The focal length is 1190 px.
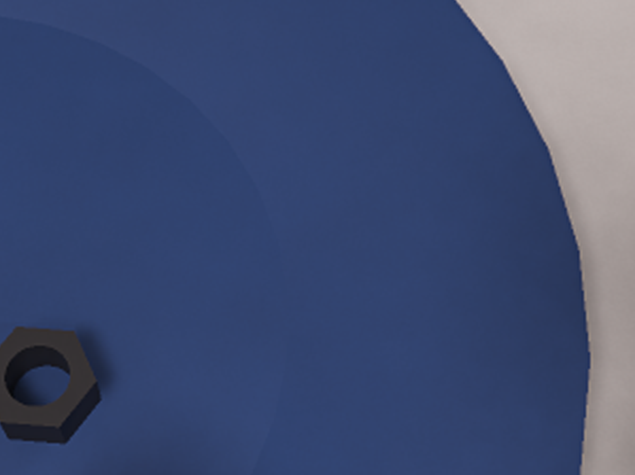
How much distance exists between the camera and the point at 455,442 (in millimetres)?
218

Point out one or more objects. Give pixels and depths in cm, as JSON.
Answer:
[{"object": "nut", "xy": [26, 359], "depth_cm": 22.4}, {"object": "plate", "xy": [109, 166], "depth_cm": 25.2}]

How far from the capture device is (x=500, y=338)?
22.6 centimetres

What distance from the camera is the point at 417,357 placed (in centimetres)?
22.8

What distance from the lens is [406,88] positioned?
25.4 centimetres

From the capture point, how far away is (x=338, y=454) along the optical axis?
0.724ft

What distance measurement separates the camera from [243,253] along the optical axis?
24.4 cm

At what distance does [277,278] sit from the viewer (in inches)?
9.52
